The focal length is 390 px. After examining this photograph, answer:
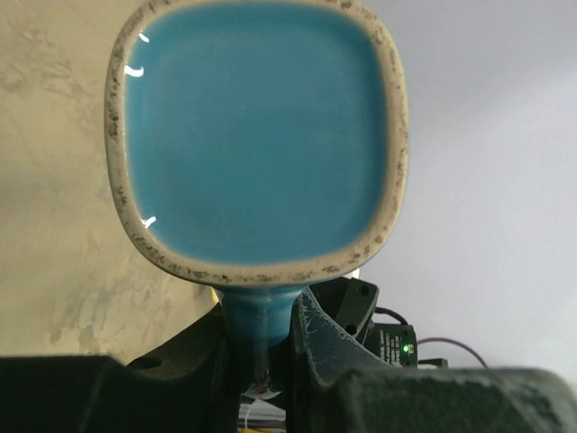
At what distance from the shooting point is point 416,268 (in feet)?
2.810

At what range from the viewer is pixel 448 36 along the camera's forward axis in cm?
76.3

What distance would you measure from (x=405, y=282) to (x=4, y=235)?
74.6cm

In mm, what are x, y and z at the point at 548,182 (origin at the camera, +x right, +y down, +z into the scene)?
(532, -69, 780)

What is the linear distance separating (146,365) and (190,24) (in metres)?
0.068

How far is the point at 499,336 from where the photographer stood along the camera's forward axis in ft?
2.814

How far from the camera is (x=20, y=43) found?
1.201ft

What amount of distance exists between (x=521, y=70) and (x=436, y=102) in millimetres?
168

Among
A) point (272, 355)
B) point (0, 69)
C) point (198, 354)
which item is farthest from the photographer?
point (0, 69)

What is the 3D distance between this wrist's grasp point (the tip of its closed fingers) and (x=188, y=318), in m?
0.595

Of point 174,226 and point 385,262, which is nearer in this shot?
point 174,226

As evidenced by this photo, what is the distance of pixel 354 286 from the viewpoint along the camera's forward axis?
0.910ft

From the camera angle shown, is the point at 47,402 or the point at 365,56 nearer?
the point at 47,402

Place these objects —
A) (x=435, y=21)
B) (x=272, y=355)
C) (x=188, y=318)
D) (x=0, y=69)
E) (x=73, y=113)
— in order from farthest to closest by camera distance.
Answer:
1. (x=435, y=21)
2. (x=188, y=318)
3. (x=73, y=113)
4. (x=0, y=69)
5. (x=272, y=355)

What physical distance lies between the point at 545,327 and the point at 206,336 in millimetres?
975

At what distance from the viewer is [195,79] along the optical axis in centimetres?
8.1

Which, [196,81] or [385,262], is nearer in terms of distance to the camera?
[196,81]

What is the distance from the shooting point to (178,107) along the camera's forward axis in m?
0.082

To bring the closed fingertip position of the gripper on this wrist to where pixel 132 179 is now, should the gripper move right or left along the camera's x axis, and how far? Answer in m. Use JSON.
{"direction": "left", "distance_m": 0.027}

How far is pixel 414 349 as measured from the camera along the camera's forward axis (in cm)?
33.4

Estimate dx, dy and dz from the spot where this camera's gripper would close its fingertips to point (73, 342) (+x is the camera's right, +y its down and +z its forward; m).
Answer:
(-0.232, 0.112, 0.277)

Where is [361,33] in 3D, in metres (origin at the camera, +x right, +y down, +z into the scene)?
(0.015, -0.038, 0.081)

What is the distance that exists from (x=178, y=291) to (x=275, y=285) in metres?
0.614

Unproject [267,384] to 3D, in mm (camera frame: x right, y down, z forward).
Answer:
(-6, 45, 102)

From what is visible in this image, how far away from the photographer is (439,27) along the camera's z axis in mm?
764

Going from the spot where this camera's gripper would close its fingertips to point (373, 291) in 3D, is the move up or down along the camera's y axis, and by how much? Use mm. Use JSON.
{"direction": "down", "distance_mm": 27}
